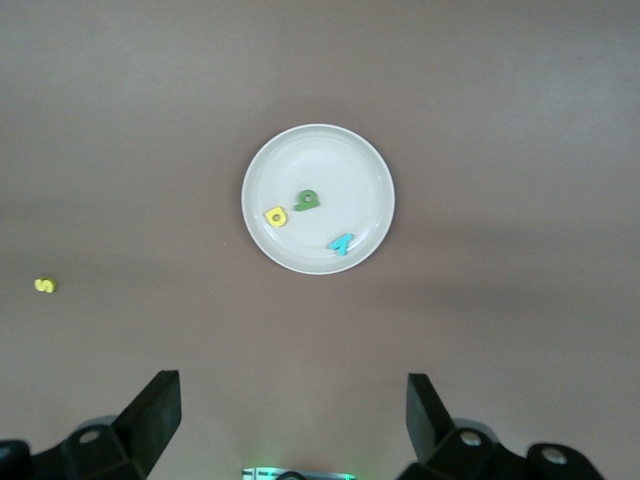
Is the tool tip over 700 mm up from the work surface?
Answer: No.
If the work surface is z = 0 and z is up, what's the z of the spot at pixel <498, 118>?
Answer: 0 mm.
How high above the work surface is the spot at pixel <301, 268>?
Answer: 16 mm.
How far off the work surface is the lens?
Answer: 521 mm.
